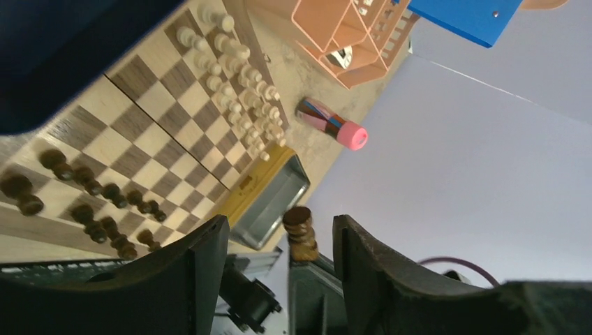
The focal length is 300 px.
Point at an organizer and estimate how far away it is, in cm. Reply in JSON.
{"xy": [325, 26], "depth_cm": 33.6}
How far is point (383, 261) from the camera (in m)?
0.087
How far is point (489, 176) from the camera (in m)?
0.778
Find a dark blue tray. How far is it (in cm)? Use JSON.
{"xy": [66, 38], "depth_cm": 21.5}
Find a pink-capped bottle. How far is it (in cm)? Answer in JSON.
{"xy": [350, 134], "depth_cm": 48.8}
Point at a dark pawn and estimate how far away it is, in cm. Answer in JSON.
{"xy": [15, 185], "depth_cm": 21.6}
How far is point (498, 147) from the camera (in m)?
0.788
